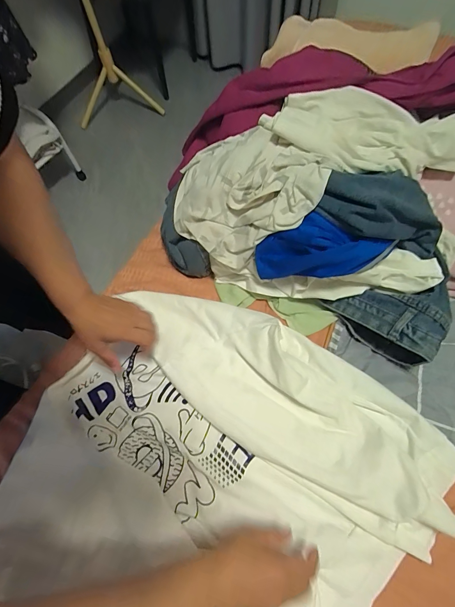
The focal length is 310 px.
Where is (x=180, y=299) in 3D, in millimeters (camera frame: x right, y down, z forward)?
(-89, -1, 575)

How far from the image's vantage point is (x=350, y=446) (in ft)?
1.435

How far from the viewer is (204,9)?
181.9 cm

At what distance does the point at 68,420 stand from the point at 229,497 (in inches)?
11.06

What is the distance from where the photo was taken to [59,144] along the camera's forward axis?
4.609 ft

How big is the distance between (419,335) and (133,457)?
18.64 inches

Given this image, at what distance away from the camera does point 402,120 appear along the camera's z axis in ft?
1.814

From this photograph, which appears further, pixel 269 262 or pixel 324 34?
pixel 324 34

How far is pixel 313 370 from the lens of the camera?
49.4 centimetres

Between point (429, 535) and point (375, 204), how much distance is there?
450mm

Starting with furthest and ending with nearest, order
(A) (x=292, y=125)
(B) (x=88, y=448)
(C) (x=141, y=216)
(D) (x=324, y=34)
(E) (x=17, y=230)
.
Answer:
(C) (x=141, y=216), (D) (x=324, y=34), (A) (x=292, y=125), (B) (x=88, y=448), (E) (x=17, y=230)

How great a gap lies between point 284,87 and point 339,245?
1.044 feet

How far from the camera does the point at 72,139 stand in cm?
166.7

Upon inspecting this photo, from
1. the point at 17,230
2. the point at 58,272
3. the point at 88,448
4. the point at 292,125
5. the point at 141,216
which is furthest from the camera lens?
the point at 141,216

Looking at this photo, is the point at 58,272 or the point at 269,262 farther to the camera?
the point at 269,262

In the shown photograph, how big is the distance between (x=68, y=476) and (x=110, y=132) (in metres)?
1.853

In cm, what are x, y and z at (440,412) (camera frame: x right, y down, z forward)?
(33.1, 17.4, 47.5)

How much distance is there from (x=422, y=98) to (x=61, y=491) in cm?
85.0

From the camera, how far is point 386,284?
517 mm

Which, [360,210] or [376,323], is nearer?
[360,210]

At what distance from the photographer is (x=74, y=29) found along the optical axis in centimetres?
159.2

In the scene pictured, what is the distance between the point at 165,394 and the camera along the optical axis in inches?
20.00

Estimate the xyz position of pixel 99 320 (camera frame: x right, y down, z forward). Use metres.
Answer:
(-0.183, 0.029, 0.435)
